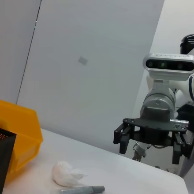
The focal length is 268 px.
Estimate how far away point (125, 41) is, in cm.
88.4
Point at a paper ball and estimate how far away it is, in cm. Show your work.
Position in the image: (65, 174)
Edges: (53, 167), (78, 182)
Apparent span = √((78 − 53)² + (182 − 167)²) = 29 px
True span ≈ 6.6 cm
Distance = focal length × true span ÷ apparent span = 268 × 6.6 ÷ 29 = 61.0 cm
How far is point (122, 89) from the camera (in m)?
0.893
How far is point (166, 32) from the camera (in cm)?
251.7
